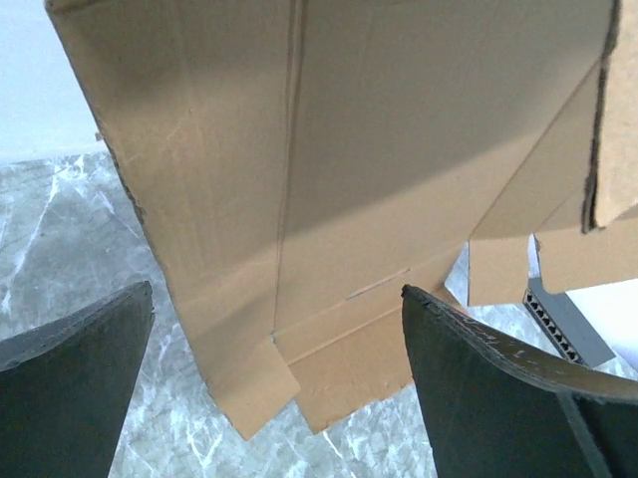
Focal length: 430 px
### depth from camera for point [455, 356]
(Unit: inches)
4.0 in

### How far is point [592, 380] from where the picture was taken, in inches?
2.9 in

### What is the Euclidean distance between point [455, 356] and point [447, 398], in inches?
0.5 in

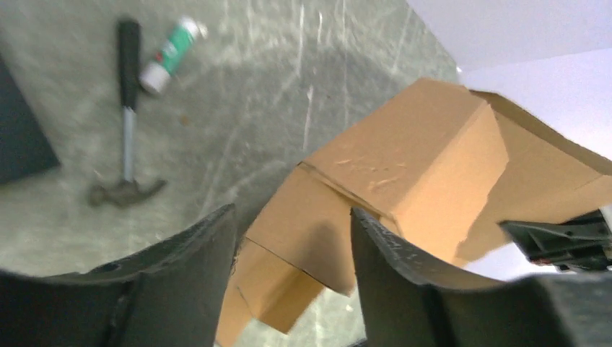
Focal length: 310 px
### depth from camera for point [430, 168]
(Unit: inches)
7.8 in

### How far is point [553, 170] from where the picture was taken, in inches?
13.1 in

### What is the Euclidean distance between point [36, 202] and point [457, 22], in inches?
32.7 in

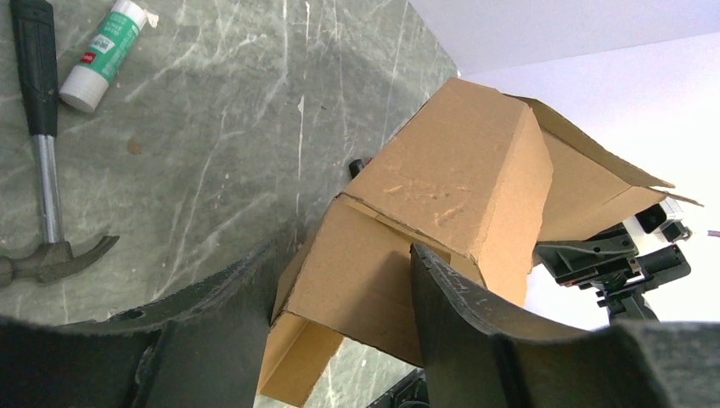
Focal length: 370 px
### depth from camera for point [440, 314]
(Unit: inches)
3.6 in

### How far is point [78, 99] from where the picture was taken, in inches?
8.8 in

### What is the Euclidean distance between point [619, 373] and point [559, 77], in inches?
40.2 in

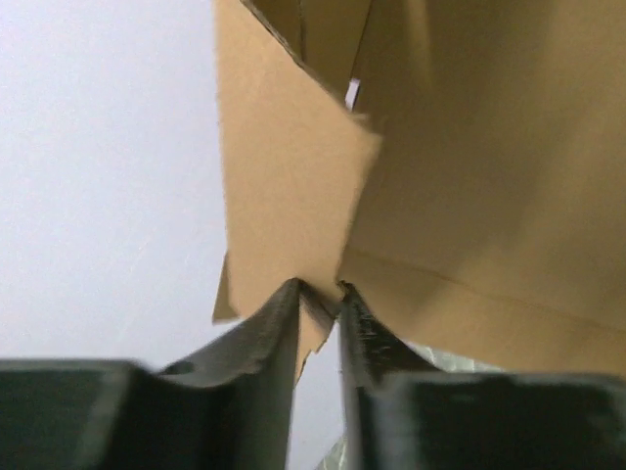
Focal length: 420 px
### depth from camera for point [337, 394]
(Unit: inches)
20.9 in

### How far is point [506, 66] from where the picture was taken, in inches?
6.2 in

### What is the Euclidean distance between point [26, 291] and point [177, 217], in inches?
6.2 in

